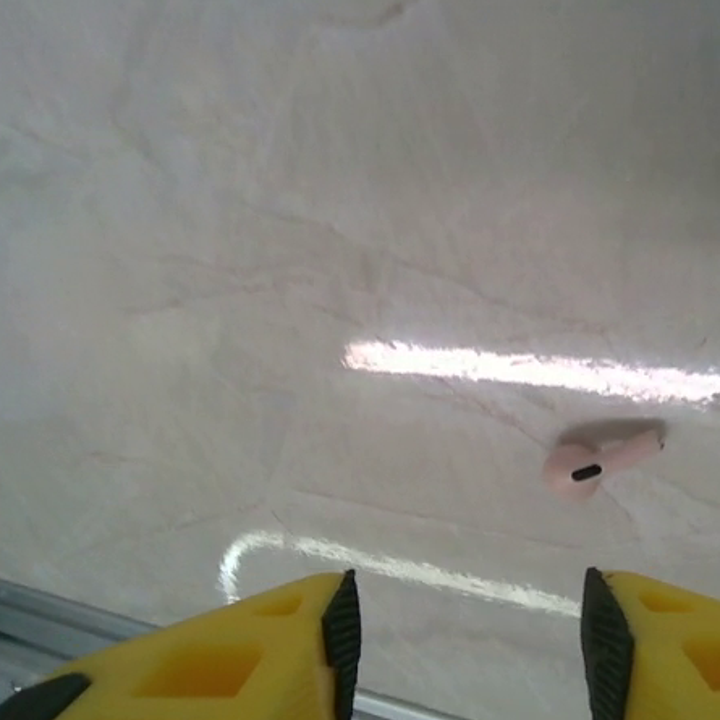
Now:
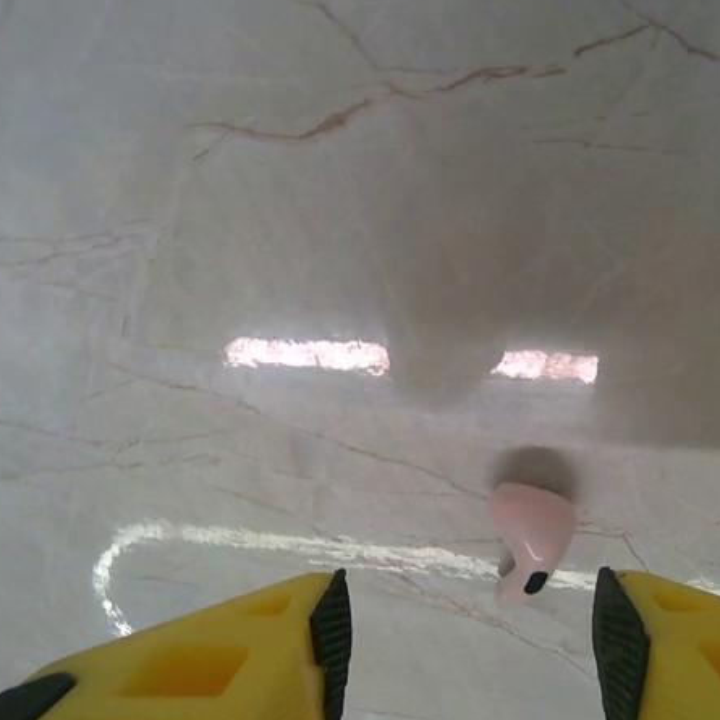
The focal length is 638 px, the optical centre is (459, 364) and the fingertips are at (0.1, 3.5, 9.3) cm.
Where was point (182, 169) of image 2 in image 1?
[300, 52]
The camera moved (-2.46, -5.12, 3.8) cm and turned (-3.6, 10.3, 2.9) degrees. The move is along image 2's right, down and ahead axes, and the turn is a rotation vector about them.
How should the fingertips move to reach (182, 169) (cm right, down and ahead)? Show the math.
Same point in image 1: (300, 52)
Lens distortion: small
Without the rotation = (300, 52) rotated by (3.6, -10.3, -2.9) degrees = (144, -11)
Shift in y = -11 - 169 = -180 px
Pixels from centre = -11 - 364 = -375 px
Depth = (focal length * move down - pixels from centre * move ahead) / shift = (638 * (-5.12) - (-375) * 3.8) / (-180) = (-3266.56 - (-1425)) / (-180) = -1841.56 / (-180) = 10.2 cm
Right of the camera = (x - centre x) * depth / focal length = (182 - 459) * 10.2 / 638 = -4.4 cm
Down from the camera = (y - centre y) * depth / focal length = (169 - 364) * 10.2 / 638 = -3.1 cm
Offset = (right, down, depth) - fingertips = (-4.4, -3.1, 10.2) - (0.1, 3.5, 9.3) = (-4.5, -6.6, 0.9) cm
Between the fingers? no
